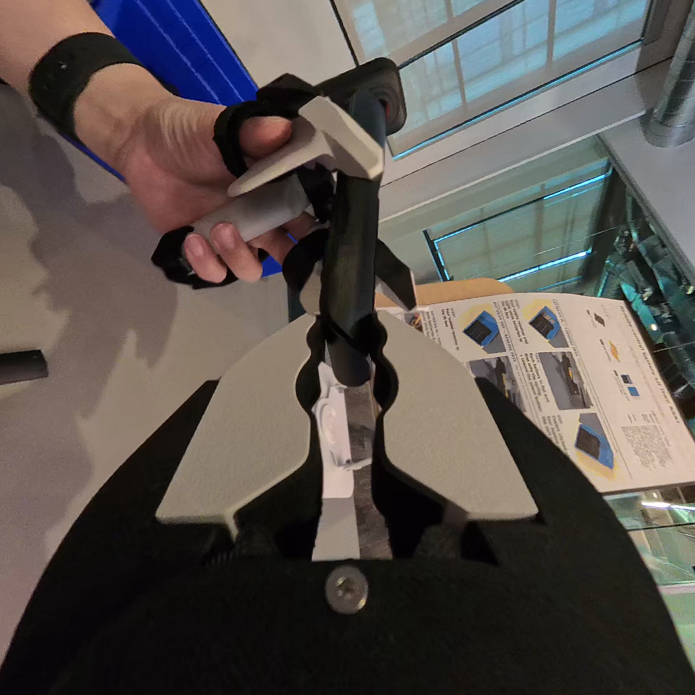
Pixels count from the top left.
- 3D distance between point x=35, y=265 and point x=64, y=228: 1.8 inches
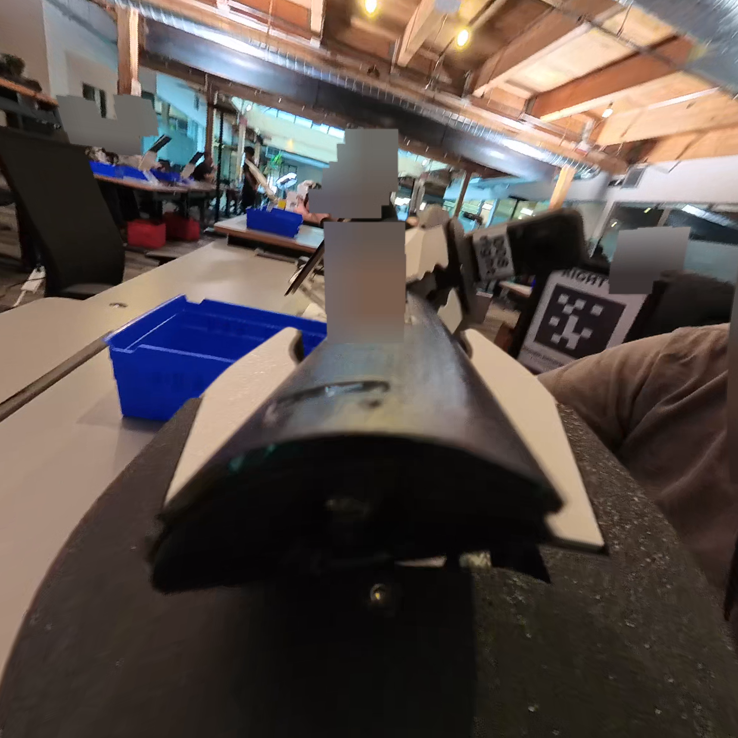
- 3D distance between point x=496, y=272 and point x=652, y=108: 254.6 inches
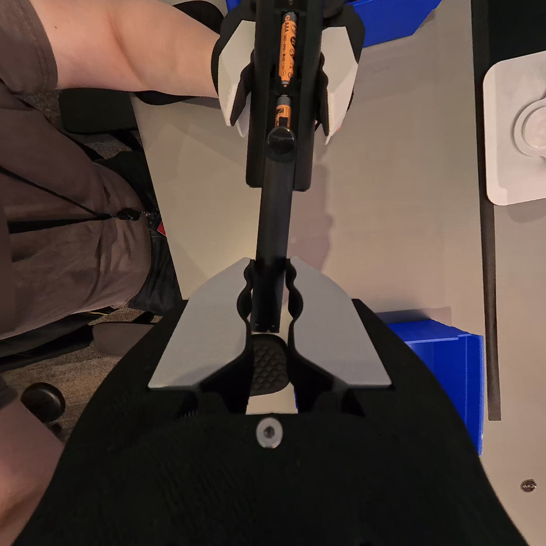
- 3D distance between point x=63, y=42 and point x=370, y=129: 17.7 inches
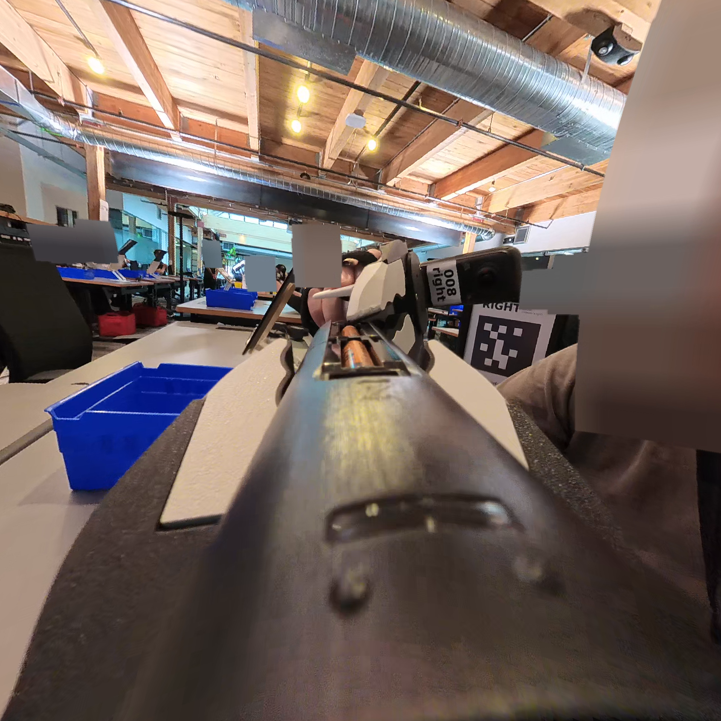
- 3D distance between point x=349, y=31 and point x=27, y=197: 240.6 inches
